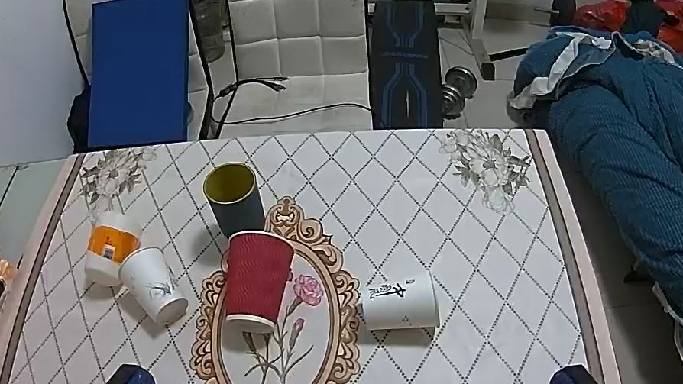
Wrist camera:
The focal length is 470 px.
If a laser pointer's dot moved from the red ribbed paper cup at (257, 279) to the orange-and-white cup at (111, 247) on a screen displaying this picture, would it travel right or left?
left

If the photo were rotated 90 degrees counterclockwise, would the red ribbed paper cup at (257, 279) appear above or below the orange-and-white cup at (111, 247)?
above

Sweeping your eyes across from the right edge, would the white cup at (156, 295) be seen before or after the midpoint?
after

